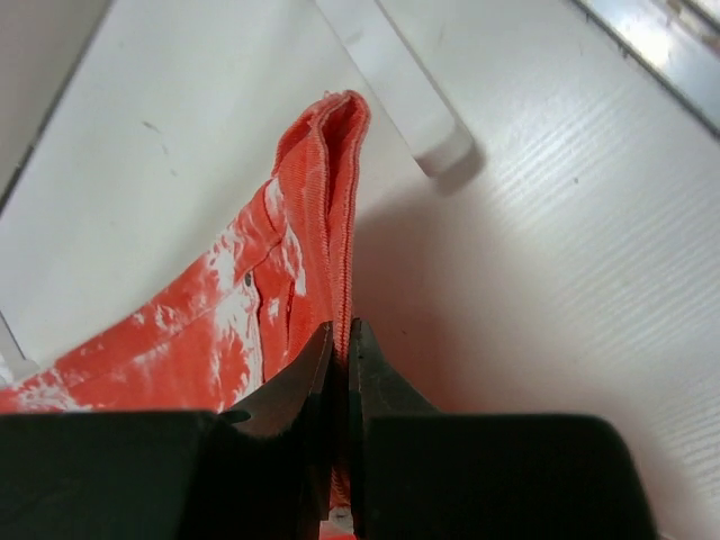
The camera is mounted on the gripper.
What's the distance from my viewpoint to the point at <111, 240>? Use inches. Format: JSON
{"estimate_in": 15.7}
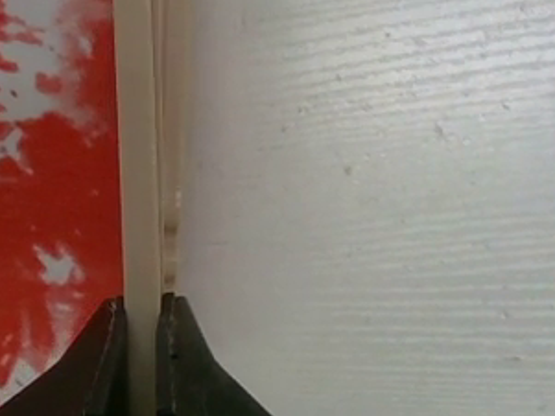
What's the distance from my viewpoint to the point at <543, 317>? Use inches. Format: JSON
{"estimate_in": 9.3}
